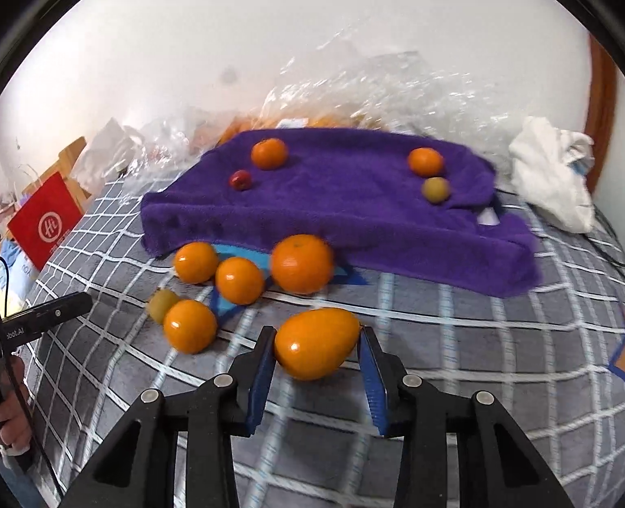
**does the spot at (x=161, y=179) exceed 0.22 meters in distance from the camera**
Yes.

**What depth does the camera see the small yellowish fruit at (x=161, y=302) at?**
0.147 meters.

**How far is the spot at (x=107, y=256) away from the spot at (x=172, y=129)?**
0.271 meters.

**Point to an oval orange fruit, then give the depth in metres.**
(x=316, y=344), 0.099 meters

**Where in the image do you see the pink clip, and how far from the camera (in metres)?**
Not visible.

